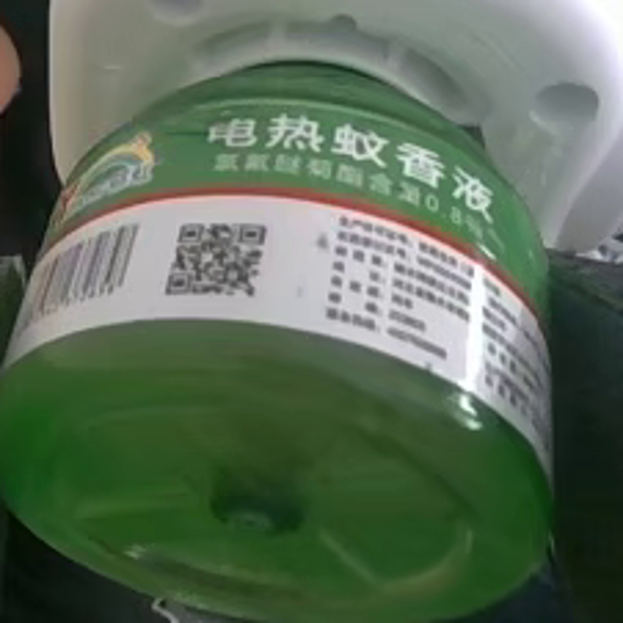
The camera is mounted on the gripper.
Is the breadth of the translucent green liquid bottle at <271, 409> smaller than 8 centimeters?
yes
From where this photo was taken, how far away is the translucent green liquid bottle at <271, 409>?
Roughly 6.9 centimeters from the viewpoint.
